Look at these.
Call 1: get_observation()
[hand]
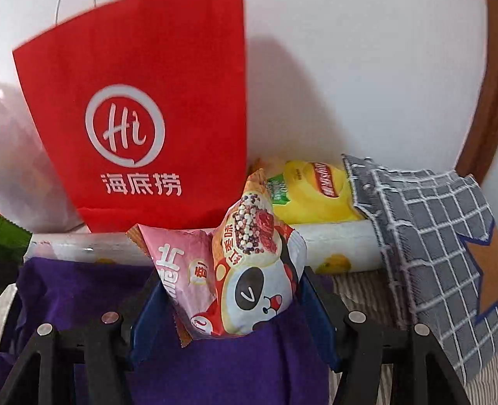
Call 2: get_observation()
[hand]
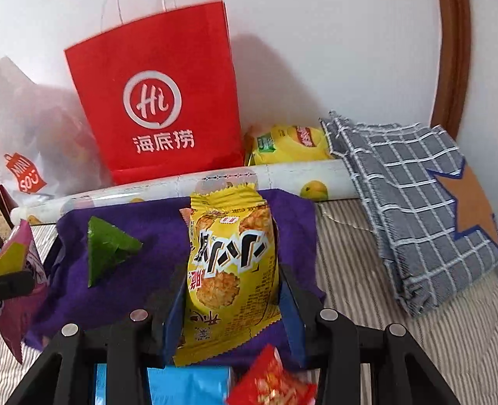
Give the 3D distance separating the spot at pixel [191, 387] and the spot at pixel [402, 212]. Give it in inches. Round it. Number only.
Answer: 11
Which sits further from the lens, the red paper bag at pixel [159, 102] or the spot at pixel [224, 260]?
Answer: red paper bag at pixel [159, 102]
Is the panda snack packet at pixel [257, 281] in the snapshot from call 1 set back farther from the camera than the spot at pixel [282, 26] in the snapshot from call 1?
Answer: No.
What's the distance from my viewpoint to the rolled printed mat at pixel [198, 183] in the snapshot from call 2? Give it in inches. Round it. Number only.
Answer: 12
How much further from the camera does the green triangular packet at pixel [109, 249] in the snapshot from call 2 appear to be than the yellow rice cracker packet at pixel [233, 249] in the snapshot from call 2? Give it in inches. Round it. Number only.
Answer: 6
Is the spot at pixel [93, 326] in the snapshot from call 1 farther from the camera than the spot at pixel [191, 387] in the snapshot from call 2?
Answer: No.
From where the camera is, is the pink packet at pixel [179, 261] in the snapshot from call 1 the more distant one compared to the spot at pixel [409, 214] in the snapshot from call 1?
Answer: No.
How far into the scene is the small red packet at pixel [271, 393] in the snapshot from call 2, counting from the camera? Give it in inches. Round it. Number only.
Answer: 5
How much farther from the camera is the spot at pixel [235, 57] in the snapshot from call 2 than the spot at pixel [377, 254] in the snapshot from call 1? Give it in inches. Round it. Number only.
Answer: 5
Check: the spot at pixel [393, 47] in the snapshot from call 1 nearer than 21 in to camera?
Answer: Yes.
